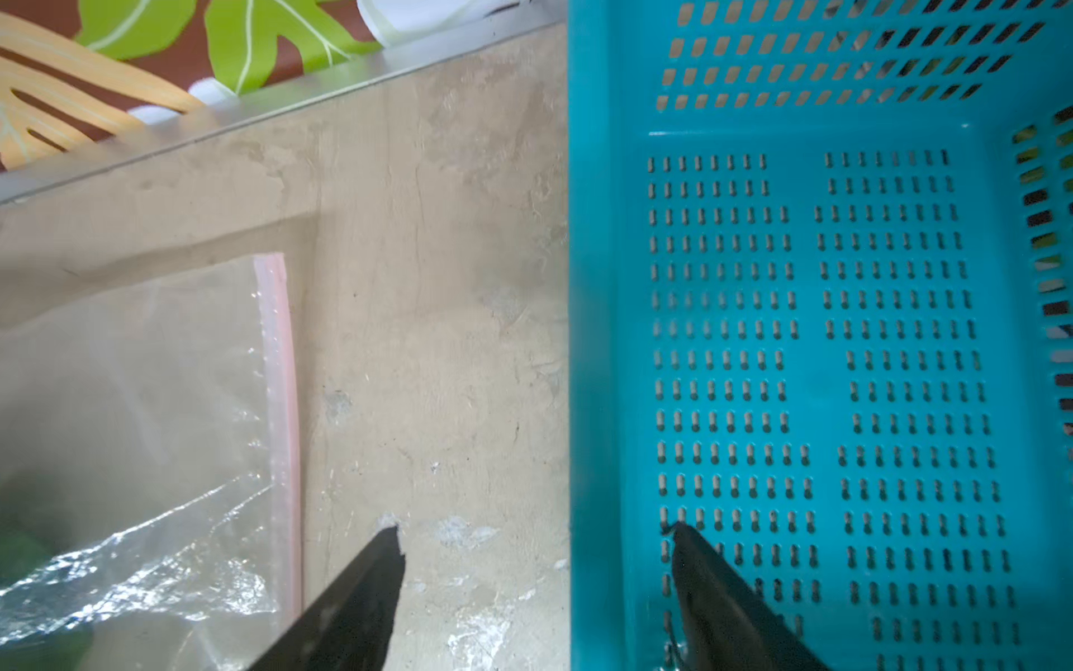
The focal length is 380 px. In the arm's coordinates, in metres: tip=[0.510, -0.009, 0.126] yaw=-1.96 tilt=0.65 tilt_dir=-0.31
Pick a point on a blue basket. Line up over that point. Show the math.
Blue basket: pixel (821, 159)
Where the gripper would land: (549, 477)
Error right in the picture ≈ 0.155 m
Error up in the picture ≈ 0.163 m
Picture right, in the arm's axes = (cos(yaw), sin(yaw)) = (cos(-1.96), sin(-1.96)) = (-0.379, -0.925)
Picture up, in the arm's axes = (-sin(yaw), cos(yaw)) = (0.925, -0.379)
Move = error right × picture right + error up × picture up = 0.155 × (-0.379, -0.925) + 0.163 × (0.925, -0.379) = (0.092, -0.205) m
New position = tip + move = (0.510, -0.009) + (0.092, -0.205) = (0.602, -0.214) m
Distance to move = √(0.092² + (-0.205)²) = 0.225 m
Lined up to begin with (within 0.02 m)? 0.225 ≥ 0.02, so no
